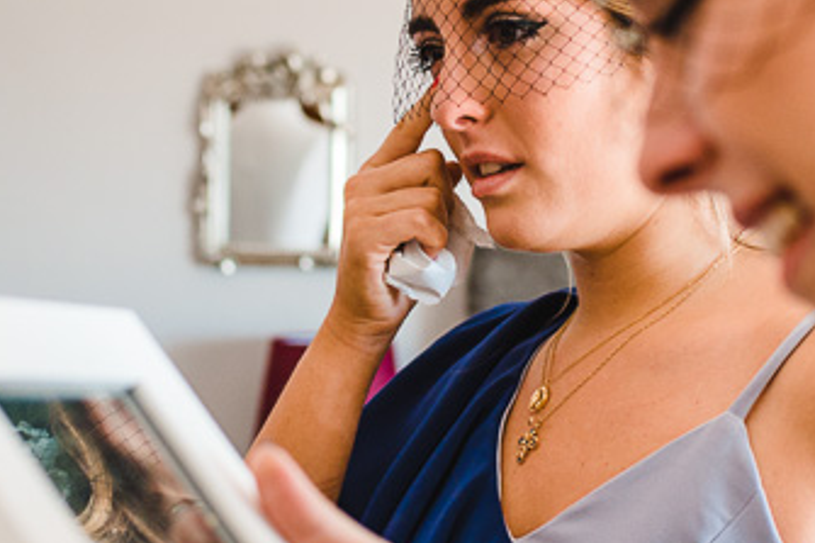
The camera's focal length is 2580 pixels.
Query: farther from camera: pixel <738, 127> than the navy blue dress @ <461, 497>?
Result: No.
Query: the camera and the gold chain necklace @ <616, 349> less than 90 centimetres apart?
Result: No.
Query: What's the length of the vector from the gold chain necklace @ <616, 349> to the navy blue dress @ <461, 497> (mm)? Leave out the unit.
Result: 107
